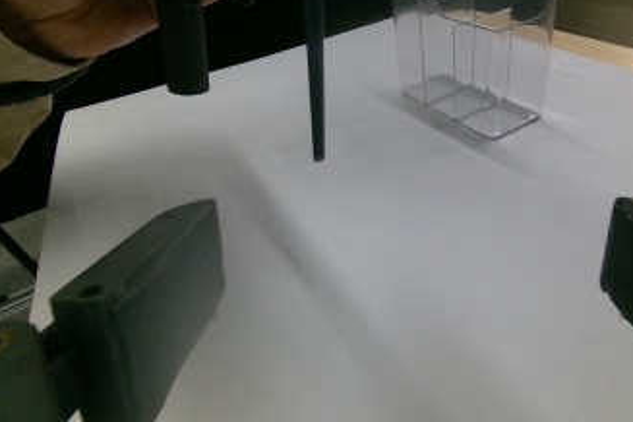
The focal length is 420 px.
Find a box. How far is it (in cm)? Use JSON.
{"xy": [473, 49], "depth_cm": 29.5}
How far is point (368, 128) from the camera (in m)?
0.361
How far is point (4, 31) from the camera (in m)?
0.216
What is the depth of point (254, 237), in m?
0.270
